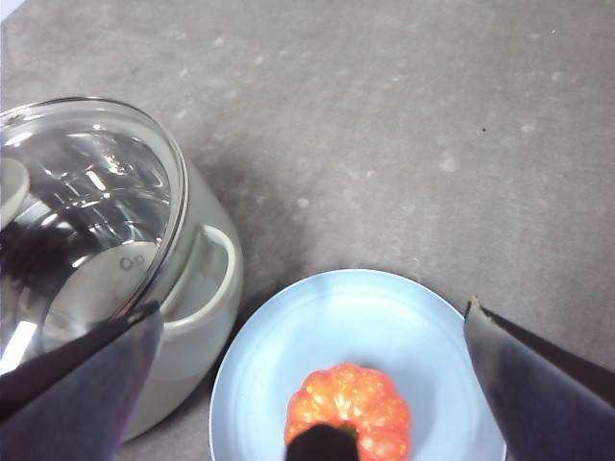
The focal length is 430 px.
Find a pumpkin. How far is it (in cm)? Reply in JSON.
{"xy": [351, 407], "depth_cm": 26.1}
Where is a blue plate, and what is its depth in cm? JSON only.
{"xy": [337, 316], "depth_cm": 35.2}
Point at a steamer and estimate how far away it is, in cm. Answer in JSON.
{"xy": [197, 316], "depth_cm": 24.1}
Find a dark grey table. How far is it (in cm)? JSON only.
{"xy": [403, 115], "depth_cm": 46.2}
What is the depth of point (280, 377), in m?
0.334
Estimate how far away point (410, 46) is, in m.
0.520
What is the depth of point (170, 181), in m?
0.294
